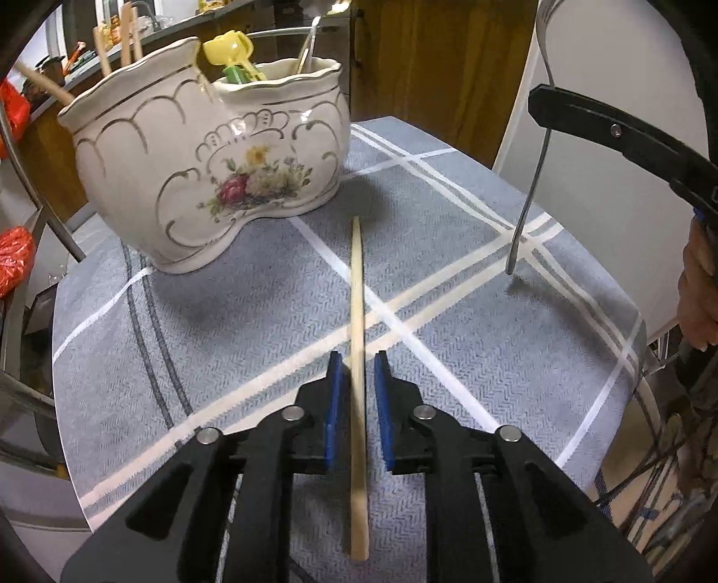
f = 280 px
<question>Point (433, 88) and the chopstick at (358, 359): which one is nearer to the camera?
(1) point (433, 88)
(2) the chopstick at (358, 359)</question>
<answer>(2) the chopstick at (358, 359)</answer>
<question>From the camera, how far is the grey striped cloth at (449, 278)?
(1) 24.0 cm
(2) 36.5 cm
(3) 55.6 cm
(4) 15.8 cm</question>
<answer>(4) 15.8 cm</answer>
<question>Under 8 cm from the camera, point (451, 229)?
(1) No
(2) Yes</question>
<answer>(1) No</answer>
<question>please estimate depth for point (285, 428)
(1) 7.2 cm
(2) 10.4 cm</question>
<answer>(1) 7.2 cm</answer>
<question>What distance is point (268, 214) from the camera at?
(1) 36.4 cm
(2) 150.6 cm
(3) 17.9 cm
(4) 74.1 cm</question>
<answer>(3) 17.9 cm</answer>
<question>Does the floral holder at (211, 180) fall at a range of less than 20 cm from the camera?
(1) No
(2) Yes</question>
<answer>(2) Yes</answer>
